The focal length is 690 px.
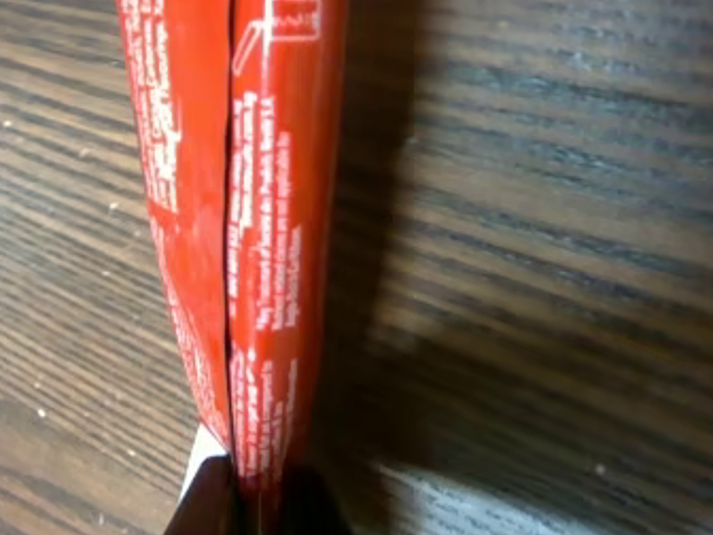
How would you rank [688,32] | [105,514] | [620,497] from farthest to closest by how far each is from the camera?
[105,514] → [620,497] → [688,32]

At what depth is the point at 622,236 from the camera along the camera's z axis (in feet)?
0.251

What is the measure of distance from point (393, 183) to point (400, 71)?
0.045 feet

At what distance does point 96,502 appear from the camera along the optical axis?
0.144 m

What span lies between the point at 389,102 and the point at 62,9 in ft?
0.182

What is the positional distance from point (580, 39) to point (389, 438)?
5.9 cm

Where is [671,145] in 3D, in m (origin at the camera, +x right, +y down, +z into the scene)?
(0.031, -0.012, 0.071)

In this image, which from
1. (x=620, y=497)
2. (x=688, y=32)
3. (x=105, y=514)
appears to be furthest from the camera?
(x=105, y=514)

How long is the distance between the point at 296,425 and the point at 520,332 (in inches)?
1.17

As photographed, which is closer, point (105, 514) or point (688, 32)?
point (688, 32)

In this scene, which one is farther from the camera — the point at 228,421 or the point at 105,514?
the point at 105,514

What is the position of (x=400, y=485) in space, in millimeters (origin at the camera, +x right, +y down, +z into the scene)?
(6, 32, 103)

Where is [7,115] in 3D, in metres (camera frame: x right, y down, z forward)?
(-0.061, -0.027, 0.114)

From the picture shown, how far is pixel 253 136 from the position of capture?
0.234 ft

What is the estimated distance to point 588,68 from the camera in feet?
0.235

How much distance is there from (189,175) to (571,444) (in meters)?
0.056

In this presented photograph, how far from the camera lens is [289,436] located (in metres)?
0.086

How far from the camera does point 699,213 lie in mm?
73

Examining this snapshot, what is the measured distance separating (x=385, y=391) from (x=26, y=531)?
12.0cm

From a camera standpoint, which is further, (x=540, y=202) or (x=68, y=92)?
(x=68, y=92)

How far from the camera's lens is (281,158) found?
0.073 metres

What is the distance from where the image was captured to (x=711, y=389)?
79 millimetres

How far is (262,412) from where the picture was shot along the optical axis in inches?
3.30
